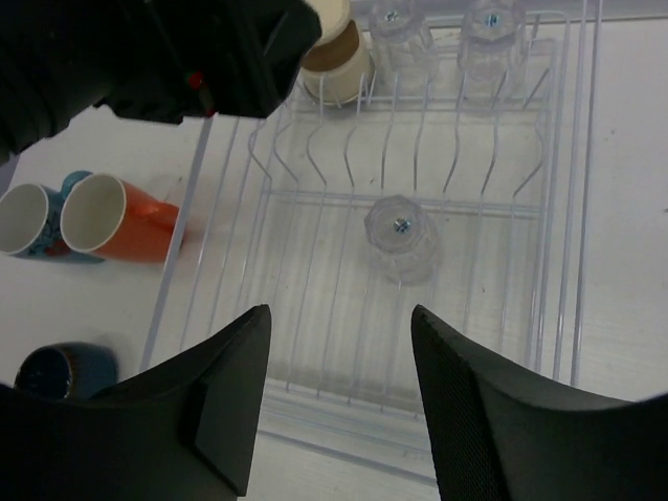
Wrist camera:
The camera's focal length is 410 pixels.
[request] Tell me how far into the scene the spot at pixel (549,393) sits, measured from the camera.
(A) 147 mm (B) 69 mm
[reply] B
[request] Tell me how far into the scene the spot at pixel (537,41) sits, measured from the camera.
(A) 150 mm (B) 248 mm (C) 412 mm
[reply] C
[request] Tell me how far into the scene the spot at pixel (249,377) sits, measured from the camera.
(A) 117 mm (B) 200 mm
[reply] A
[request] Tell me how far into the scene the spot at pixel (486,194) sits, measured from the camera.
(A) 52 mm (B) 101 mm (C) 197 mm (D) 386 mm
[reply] D
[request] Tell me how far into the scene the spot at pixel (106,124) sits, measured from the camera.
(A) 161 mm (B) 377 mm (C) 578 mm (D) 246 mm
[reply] C
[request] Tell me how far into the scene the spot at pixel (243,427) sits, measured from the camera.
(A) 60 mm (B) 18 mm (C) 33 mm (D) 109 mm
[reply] D
